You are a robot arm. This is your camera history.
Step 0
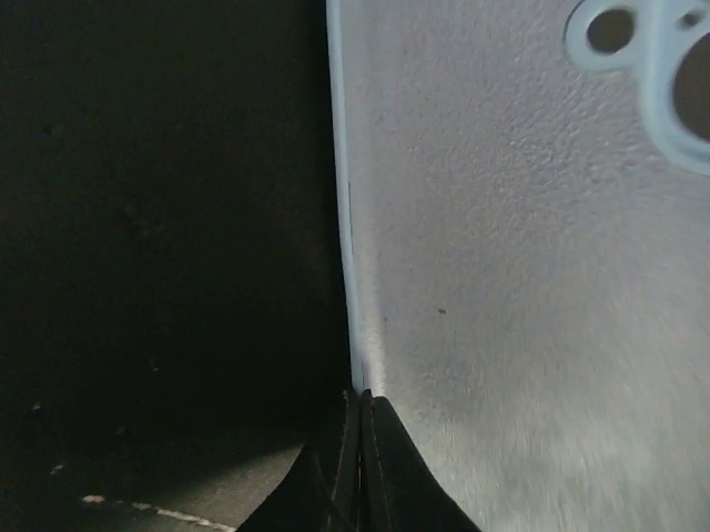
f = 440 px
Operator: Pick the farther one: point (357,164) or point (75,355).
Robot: point (357,164)
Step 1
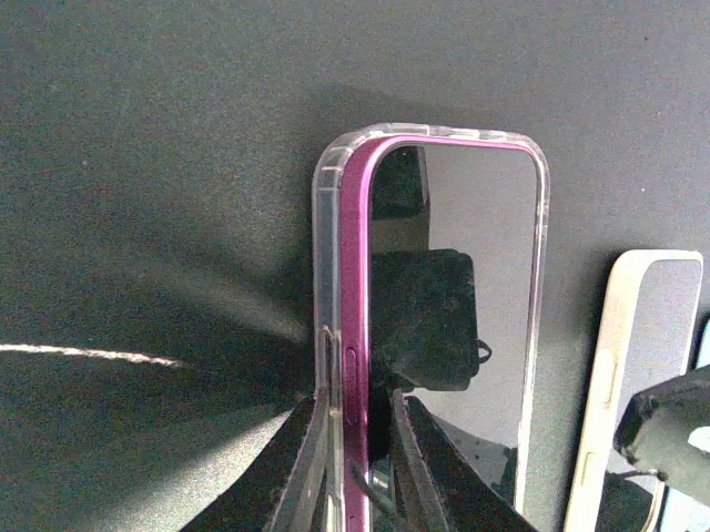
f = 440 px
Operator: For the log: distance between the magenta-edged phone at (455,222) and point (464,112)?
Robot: 3.4 centimeters
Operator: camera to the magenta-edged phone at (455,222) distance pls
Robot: 10.4 centimeters
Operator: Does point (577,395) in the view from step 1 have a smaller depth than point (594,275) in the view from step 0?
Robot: no
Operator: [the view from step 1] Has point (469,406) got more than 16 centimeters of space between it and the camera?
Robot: no
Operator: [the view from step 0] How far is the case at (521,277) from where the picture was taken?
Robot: 10.8 centimeters
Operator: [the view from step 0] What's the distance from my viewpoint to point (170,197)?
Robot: 7.3 centimeters
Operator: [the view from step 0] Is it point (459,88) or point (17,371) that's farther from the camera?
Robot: point (459,88)
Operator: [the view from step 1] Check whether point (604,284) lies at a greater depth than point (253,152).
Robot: yes
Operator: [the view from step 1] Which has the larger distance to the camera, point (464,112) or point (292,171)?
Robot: point (464,112)
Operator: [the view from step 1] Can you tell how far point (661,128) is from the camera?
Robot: 18.3 centimeters
